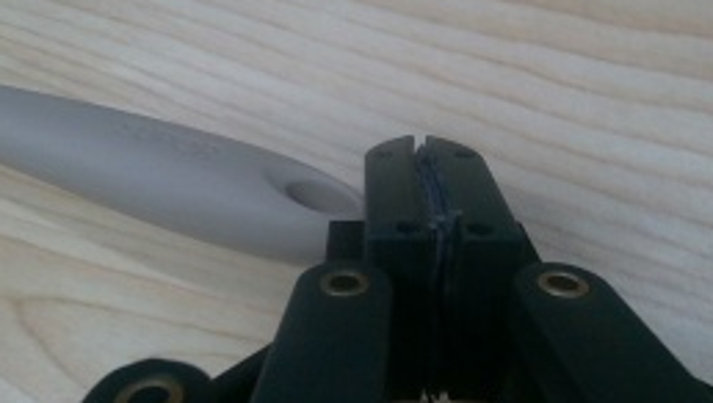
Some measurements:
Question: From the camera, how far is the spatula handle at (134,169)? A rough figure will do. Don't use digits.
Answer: Ten centimetres

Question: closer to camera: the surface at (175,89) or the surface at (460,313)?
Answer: The surface at (460,313)

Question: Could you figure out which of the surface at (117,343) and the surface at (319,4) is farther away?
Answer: The surface at (319,4)

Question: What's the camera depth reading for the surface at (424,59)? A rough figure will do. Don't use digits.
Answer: Fourteen centimetres

